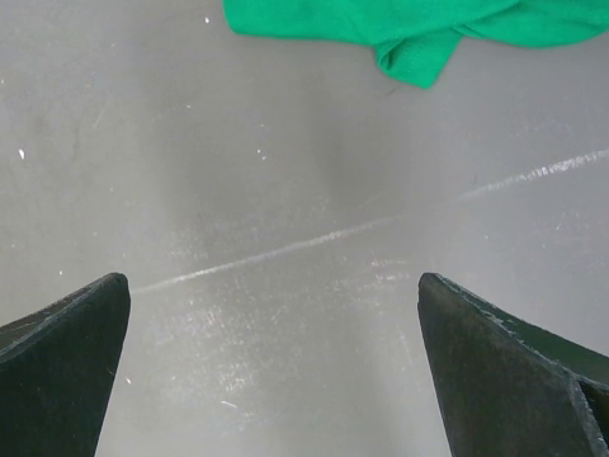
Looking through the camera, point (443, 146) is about 27 cm away.
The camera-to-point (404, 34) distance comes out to 25 cm.
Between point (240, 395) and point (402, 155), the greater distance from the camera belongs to point (240, 395).
